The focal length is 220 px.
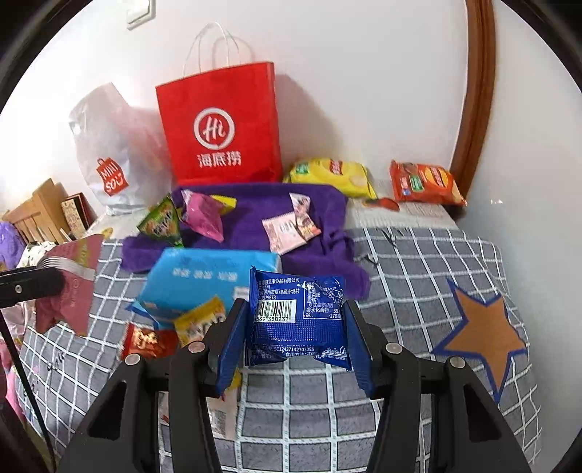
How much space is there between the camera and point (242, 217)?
15.33 inches

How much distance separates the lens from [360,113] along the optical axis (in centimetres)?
42.0

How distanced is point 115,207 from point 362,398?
62.6 centimetres

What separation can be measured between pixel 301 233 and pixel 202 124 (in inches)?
10.90

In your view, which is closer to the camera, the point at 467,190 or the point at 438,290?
the point at 438,290

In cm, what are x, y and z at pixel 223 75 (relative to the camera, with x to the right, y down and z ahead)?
(-12.0, -28.9, 28.1)

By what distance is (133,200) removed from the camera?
41.7 centimetres

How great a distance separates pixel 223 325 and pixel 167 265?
7.29 inches

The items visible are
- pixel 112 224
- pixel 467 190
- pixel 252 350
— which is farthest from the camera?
pixel 467 190

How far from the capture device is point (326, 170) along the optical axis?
0.443 metres

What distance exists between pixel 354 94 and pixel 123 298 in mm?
575

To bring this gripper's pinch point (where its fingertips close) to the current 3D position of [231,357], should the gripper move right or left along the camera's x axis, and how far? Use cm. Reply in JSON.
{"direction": "left", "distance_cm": 2.6}

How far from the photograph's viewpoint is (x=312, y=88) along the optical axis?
1.276 feet

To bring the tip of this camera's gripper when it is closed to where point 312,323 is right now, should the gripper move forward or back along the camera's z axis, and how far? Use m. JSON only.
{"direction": "back", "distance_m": 0.026}

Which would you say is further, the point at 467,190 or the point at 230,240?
the point at 467,190

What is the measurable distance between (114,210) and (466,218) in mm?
925

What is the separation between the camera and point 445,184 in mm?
426

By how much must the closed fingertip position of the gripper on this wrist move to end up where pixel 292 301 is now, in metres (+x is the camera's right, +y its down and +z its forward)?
(-0.002, -0.010, -0.019)

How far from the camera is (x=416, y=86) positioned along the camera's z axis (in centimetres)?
35.3

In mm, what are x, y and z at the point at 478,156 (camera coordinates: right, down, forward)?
(456, -227, 385)

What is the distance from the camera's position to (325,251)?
0.305 m

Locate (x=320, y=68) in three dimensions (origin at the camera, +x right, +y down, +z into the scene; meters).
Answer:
(0.052, -0.371, 0.354)

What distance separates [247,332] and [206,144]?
393 millimetres

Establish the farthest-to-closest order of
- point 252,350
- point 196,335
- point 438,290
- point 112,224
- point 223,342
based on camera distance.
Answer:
point 112,224 > point 438,290 > point 196,335 > point 252,350 > point 223,342

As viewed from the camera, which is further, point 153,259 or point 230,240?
point 230,240

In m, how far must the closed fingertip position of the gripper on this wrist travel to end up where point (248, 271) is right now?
0.108

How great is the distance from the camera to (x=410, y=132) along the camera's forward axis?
43.5 centimetres
